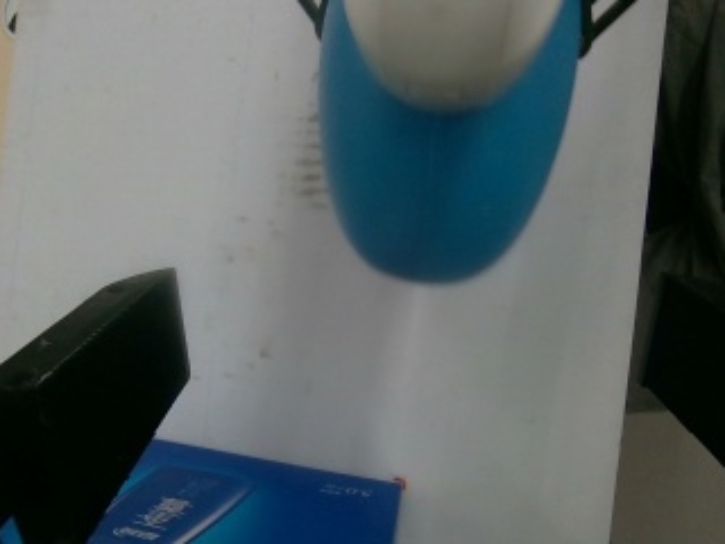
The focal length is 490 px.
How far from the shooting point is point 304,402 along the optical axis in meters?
0.363

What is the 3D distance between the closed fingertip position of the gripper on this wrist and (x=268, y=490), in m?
0.255

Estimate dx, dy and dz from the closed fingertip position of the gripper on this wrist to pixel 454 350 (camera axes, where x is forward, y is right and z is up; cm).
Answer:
(23.7, 5.6, -4.8)

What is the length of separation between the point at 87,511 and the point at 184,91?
375mm

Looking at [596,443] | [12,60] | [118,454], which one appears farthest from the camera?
[12,60]

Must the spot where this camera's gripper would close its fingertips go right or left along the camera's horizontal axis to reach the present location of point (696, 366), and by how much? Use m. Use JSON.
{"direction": "right", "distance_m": 0.045}

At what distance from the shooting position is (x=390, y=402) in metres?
0.355

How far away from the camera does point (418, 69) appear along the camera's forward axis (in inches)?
3.03

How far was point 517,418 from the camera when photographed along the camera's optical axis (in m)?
0.344

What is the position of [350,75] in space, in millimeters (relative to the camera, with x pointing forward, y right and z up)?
(96, -2, 38)

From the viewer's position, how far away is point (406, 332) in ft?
1.166

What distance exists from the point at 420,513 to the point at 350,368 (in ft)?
0.374

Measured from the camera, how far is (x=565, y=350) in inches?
13.44

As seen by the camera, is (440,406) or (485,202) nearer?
(485,202)

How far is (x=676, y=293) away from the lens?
8.4 centimetres

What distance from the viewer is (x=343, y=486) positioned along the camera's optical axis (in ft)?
1.106

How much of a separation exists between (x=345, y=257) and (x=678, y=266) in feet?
1.102

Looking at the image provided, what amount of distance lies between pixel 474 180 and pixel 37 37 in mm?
457

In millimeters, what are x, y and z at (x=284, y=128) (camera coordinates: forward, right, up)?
(373, -59, 109)

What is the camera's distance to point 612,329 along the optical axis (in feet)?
1.109

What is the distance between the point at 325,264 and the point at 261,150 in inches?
3.94

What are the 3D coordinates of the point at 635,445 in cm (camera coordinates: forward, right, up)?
(91.8, 51.3, -32.6)

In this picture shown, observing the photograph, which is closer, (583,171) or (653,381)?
(653,381)

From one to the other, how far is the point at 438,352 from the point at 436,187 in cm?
26.8

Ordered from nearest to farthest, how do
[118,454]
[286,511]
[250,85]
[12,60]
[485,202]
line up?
[118,454] → [485,202] → [286,511] → [250,85] → [12,60]

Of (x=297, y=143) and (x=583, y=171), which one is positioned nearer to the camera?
(x=583, y=171)

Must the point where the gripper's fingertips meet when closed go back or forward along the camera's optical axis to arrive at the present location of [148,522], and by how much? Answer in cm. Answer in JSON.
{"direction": "forward", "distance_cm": 15.2}
